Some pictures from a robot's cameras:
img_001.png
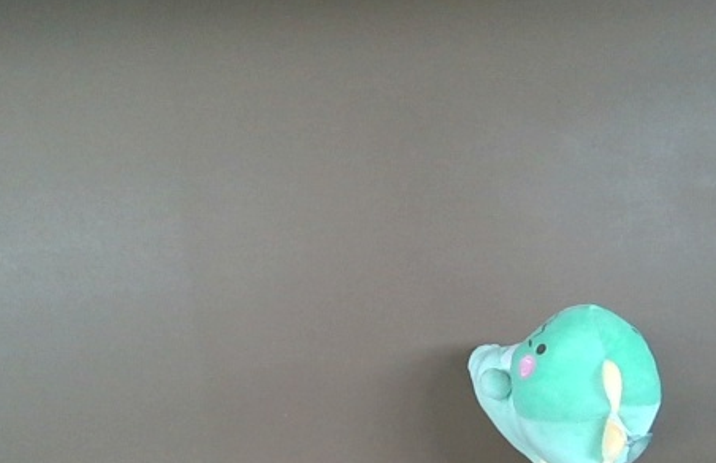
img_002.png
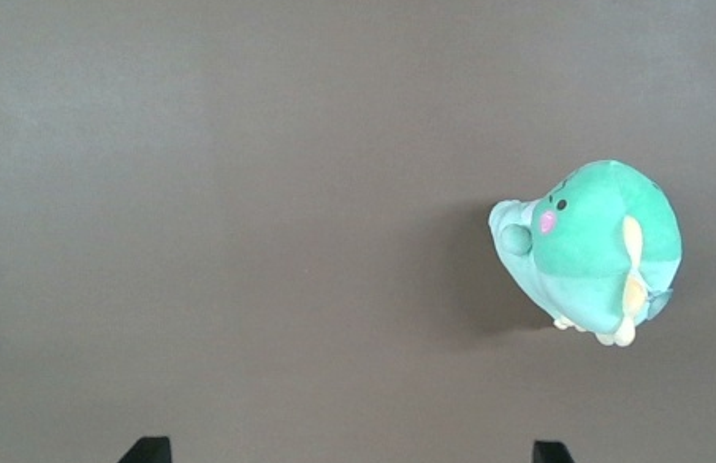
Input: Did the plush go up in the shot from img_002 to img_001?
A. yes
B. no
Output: B. no
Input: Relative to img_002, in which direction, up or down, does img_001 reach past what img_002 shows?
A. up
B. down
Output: A. up
